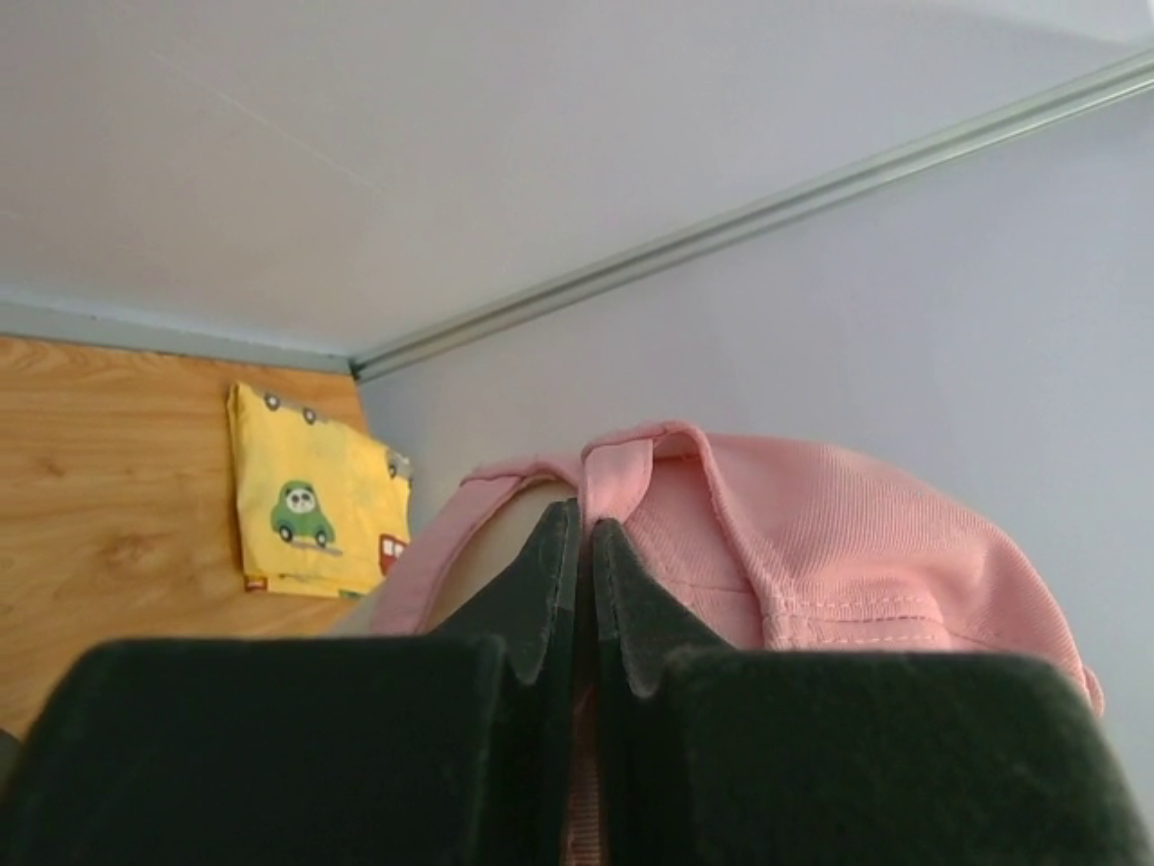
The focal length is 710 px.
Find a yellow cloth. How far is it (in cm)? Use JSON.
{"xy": [321, 488], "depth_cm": 69.6}
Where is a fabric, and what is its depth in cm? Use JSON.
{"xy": [799, 545], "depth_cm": 15.6}
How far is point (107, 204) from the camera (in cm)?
40.0
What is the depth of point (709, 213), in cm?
76.3
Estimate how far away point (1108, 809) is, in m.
0.03
